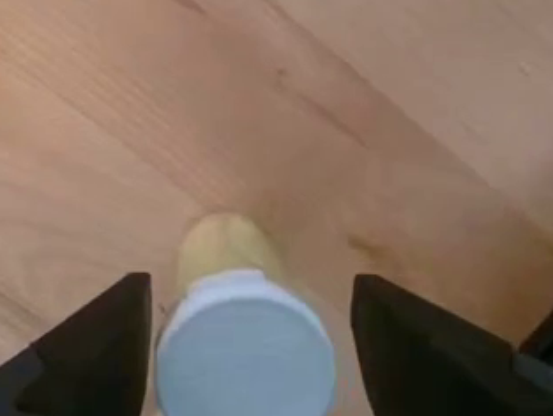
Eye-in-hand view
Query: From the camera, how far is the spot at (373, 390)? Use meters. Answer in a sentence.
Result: The camera is 0.098 m from the spot at (373, 390).
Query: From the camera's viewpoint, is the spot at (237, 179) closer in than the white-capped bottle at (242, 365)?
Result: no
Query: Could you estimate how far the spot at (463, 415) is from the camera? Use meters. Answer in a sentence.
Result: I'd estimate 0.073 m.
